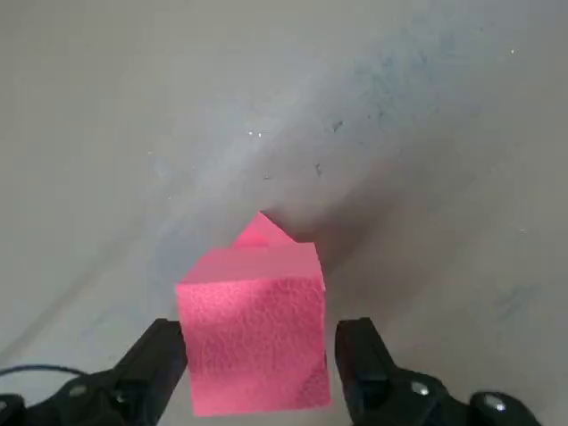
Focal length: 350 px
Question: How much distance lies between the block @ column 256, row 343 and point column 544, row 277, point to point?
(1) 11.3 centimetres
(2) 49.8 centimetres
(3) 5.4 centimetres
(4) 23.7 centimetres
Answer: 4

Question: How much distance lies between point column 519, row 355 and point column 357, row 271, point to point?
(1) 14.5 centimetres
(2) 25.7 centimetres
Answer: 1

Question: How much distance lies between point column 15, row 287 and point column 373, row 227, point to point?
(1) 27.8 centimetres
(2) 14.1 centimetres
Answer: 1

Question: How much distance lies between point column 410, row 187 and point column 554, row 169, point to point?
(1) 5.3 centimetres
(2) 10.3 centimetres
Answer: 2

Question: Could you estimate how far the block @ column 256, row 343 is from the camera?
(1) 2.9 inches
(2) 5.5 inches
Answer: 2

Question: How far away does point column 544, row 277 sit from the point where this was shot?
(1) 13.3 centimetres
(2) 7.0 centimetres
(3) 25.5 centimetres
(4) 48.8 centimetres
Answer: 3

